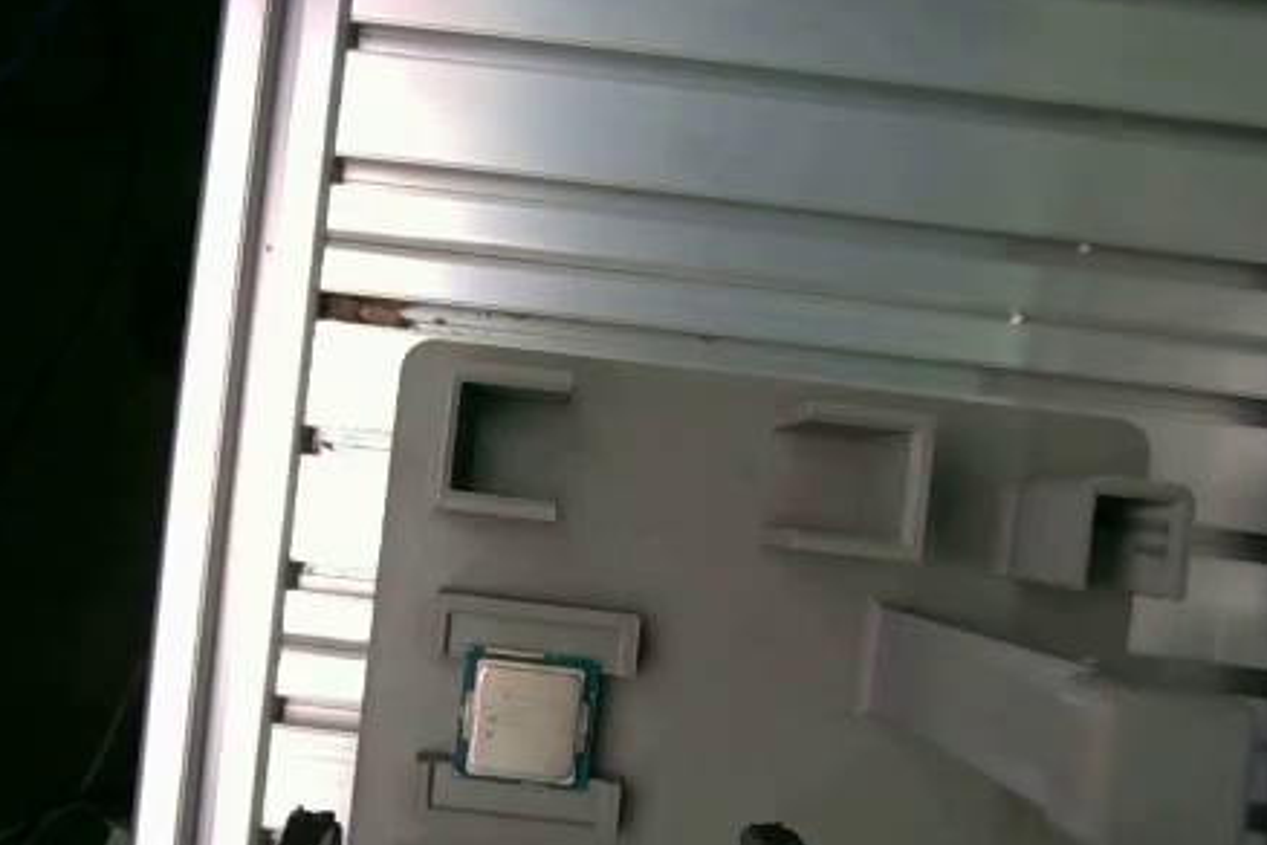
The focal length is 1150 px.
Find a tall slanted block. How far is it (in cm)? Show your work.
Pixel: (1048, 719)
Edges: (1035, 810), (1073, 661)
Size in pixels = √((1073 - 1035)² + (810 - 661)²) = 154 px
Real size ≈ 2.8 cm
Distance from the camera = focal length · real size / size in pixels = 1150 · 2.8 / 154 = 20.9 cm
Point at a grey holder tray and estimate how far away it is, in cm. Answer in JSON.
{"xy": [730, 606], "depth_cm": 33.0}
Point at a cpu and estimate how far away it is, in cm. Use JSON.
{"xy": [527, 719], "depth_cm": 31.8}
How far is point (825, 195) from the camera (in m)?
0.34
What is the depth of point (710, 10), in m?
0.34
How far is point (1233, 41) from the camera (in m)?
0.33
